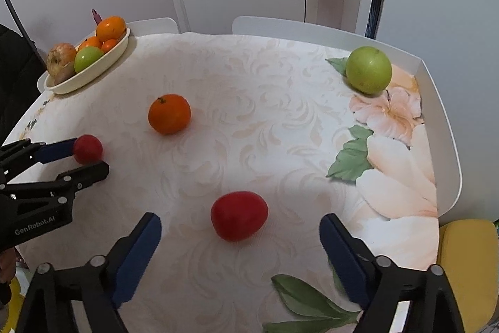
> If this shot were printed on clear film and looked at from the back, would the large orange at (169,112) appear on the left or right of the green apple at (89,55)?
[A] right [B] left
[B]
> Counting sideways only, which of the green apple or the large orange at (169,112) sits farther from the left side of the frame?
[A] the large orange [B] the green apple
[A]
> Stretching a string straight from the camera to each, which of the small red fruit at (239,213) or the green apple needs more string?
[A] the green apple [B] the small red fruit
[A]
